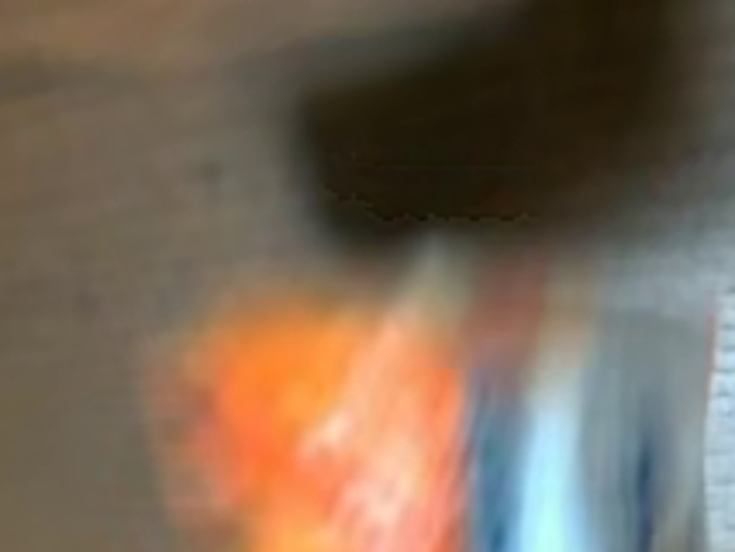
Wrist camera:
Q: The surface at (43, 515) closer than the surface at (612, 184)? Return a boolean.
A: False
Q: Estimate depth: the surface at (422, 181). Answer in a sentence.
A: The distance between the lens and the surface at (422, 181) is 16.7cm.
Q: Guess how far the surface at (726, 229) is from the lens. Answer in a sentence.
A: The depth at the surface at (726, 229) is 15.4cm.
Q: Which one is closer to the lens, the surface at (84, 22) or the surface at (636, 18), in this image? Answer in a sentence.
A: Of the surface at (84, 22) and the surface at (636, 18), nearest the camera position is the surface at (636, 18).
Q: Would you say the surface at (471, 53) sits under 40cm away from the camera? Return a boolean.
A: True
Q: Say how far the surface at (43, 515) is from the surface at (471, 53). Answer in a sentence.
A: The straight-line distance between the surface at (43, 515) and the surface at (471, 53) is 13.4cm.
